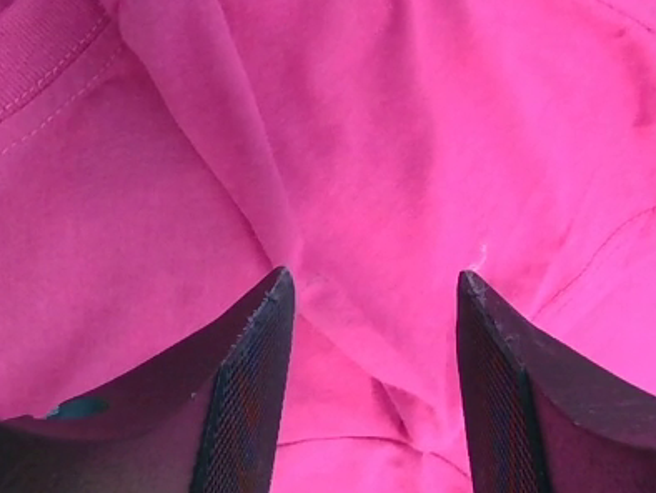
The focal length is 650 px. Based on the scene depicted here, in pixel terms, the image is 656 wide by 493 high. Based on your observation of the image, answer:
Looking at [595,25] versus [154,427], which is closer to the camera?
[154,427]

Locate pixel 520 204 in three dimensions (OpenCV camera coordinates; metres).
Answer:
(0.070, -0.015, 0.231)

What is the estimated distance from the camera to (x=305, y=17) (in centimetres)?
17.7

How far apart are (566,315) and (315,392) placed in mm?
108

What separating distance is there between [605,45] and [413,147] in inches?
3.31

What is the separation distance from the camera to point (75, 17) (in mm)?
154

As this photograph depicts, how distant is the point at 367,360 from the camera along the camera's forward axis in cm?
22.4

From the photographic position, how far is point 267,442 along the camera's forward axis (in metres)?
0.119

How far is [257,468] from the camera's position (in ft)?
0.363

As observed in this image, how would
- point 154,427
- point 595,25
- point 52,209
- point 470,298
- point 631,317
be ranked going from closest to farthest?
point 154,427, point 470,298, point 52,209, point 595,25, point 631,317

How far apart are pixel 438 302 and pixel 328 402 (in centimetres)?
5.1

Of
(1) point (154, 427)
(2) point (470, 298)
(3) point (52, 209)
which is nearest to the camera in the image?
(1) point (154, 427)

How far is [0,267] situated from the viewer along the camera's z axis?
0.563 feet

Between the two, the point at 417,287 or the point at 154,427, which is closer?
the point at 154,427

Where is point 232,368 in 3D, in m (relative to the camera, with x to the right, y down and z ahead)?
(-0.013, 0.017, 0.092)

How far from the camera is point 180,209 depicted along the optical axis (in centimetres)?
18.2

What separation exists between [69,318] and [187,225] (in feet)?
0.129

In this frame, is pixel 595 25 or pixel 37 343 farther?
pixel 595 25

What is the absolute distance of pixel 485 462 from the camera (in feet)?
0.355

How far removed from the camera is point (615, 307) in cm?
27.0

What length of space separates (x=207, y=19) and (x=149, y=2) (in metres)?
0.015

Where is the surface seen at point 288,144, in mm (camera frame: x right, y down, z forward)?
(-11, -30, 188)
